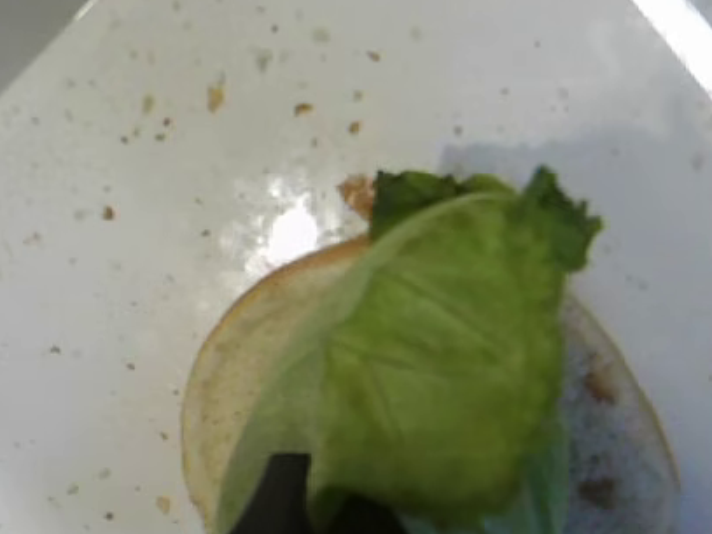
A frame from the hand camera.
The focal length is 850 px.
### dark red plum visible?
No.

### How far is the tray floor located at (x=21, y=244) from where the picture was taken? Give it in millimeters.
182

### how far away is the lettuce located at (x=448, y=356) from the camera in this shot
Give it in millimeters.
101

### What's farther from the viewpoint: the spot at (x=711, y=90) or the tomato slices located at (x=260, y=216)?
Not visible.

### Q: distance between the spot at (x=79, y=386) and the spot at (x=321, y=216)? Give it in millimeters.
67

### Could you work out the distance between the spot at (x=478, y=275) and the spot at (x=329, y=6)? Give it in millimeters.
75

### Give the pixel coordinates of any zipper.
Not in this picture.

